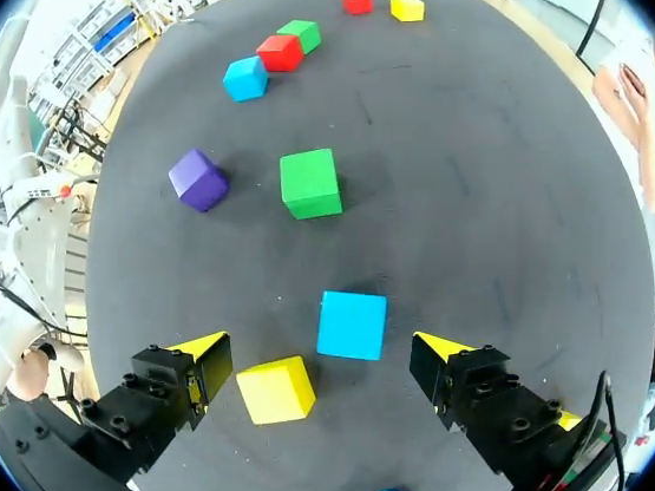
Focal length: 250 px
Prompt: For this image, determine the depth of the light blue cube seen at (352,323).
Response: I'd say 111 mm.

Prompt: Set the gripper width for the light blue cube seen at (352,323): how wide is it?
Response: Something like 31 mm.

Prompt: Between the yellow cube seen at (276,390) and the green cube seen at (312,183), what's closest to the camera?
Response: The yellow cube.

Prompt: Measure the width of the green cube seen at (312,183) from the image.
Response: About 31 mm.

